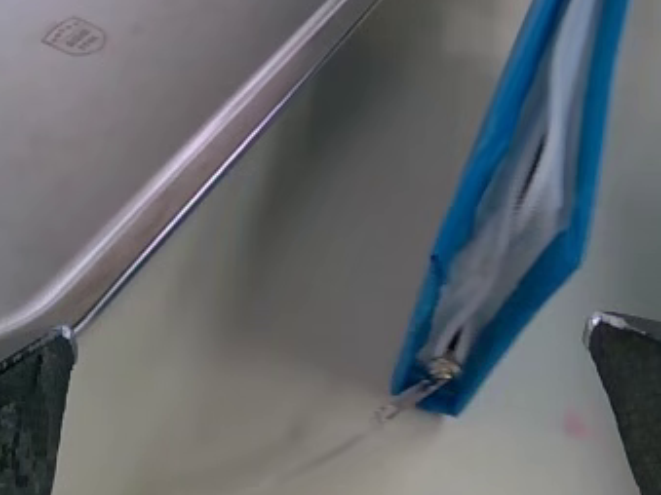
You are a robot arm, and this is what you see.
At what distance from the camera does the spot at x=238, y=65 appear?
Options: 11 cm | 30 cm | 15 cm | 21 cm
30 cm
camera to the spot at x=636, y=369 distance pls
Options: 10 cm | 46 cm | 21 cm
10 cm
What's the camera's distance to the spot at x=188, y=418?
Options: 12 cm | 7 cm | 36 cm | 21 cm
21 cm
